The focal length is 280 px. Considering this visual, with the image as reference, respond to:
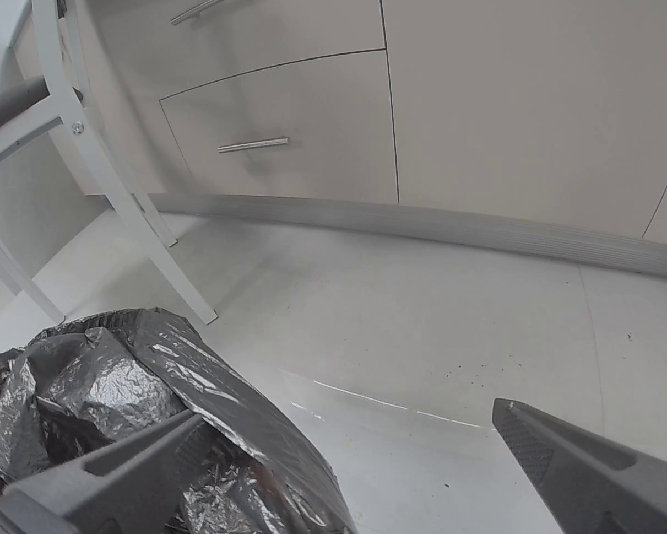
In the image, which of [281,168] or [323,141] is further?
[281,168]

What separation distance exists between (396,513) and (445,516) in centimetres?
5.1

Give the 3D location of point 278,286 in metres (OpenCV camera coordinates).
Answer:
(-0.100, 0.035, 0.519)

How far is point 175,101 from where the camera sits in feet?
1.488

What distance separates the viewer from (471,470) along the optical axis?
0.252 metres

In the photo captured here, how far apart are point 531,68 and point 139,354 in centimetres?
40.1

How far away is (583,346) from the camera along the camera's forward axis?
0.310 m

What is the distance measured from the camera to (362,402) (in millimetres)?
340

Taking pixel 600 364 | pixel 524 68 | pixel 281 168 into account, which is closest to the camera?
pixel 524 68

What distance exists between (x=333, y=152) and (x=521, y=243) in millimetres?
358

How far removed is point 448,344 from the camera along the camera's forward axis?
0.371 m

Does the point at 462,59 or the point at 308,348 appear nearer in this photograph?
the point at 462,59

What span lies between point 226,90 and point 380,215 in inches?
13.80

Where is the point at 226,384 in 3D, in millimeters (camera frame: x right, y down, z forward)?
(-36, 39, 90)

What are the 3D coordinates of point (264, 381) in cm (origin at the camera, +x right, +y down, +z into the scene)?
(-9.9, 16.2, 38.7)

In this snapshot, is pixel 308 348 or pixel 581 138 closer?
pixel 581 138

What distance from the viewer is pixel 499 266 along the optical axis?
448 millimetres

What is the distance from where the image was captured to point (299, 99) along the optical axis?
1.220 feet

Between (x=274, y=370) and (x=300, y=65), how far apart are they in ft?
1.392

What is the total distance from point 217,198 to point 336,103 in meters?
0.472

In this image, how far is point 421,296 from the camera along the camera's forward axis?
0.439 metres

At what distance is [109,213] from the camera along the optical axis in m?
0.999

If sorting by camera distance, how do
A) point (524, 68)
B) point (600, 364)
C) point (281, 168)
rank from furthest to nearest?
point (281, 168), point (600, 364), point (524, 68)
